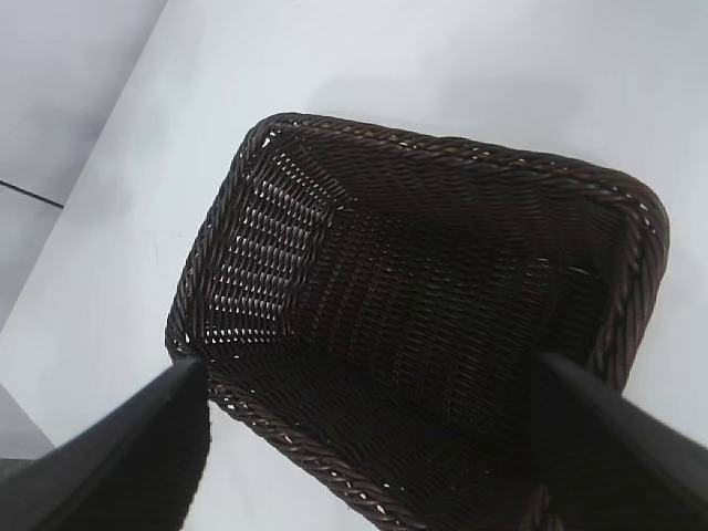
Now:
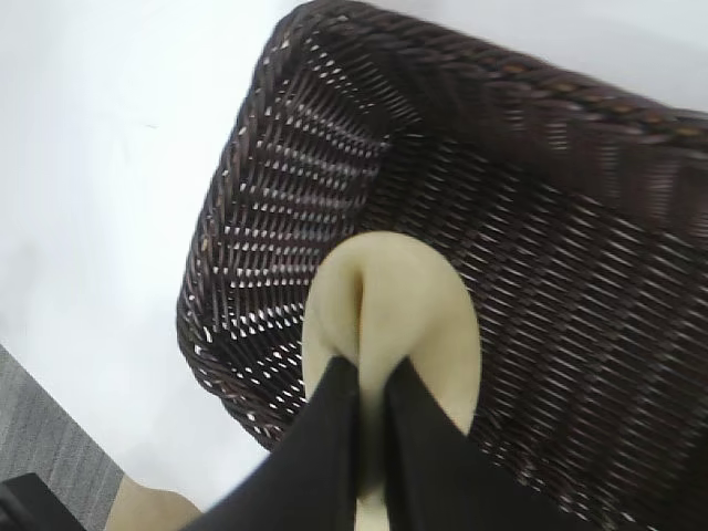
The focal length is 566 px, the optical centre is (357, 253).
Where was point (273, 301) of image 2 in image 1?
[240, 324]
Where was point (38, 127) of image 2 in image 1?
[90, 245]
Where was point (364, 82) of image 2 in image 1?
[306, 167]
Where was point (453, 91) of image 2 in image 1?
[349, 156]
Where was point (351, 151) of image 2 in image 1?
[301, 218]
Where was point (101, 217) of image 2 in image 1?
[127, 302]
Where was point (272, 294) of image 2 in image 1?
[239, 319]
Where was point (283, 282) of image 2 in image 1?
[249, 312]
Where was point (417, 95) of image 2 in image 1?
[338, 172]
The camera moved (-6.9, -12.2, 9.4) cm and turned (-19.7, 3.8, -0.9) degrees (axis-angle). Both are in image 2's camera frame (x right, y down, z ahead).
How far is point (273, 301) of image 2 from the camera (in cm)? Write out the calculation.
In image 1: (240, 324)
Lens distortion: small
Without the rotation = (240, 324) rotated by (19.7, -3.8, 0.9) degrees = (198, 124)
Parallax in y = 124 − 301 = -177 px
Pixels from centre = 124 − 253 = -129 px
Depth = (focal length × move down − pixels from centre × move ahead) / parallax = (566 × (-12.2) − (-129) × 9.4) / (-177) = (-6905.2 − (-1212.6)) / (-177) = -5692.6 / (-177) = 32.2 cm
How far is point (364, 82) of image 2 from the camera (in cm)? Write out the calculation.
In image 1: (306, 167)
Lens distortion: small
Without the rotation = (306, 167) rotated by (19.7, -3.8, 0.9) degrees = (262, -55)
Parallax in y = -55 − 82 = -137 px
Pixels from centre = -55 − 253 = -308 px
Depth = (focal length × move down − pixels from centre × move ahead) / parallax = (566 × (-12.2) − (-308) × 9.4) / (-137) = (-6905.2 − (-2895.2)) / (-137) = -4010 / (-137) = 29.3 cm
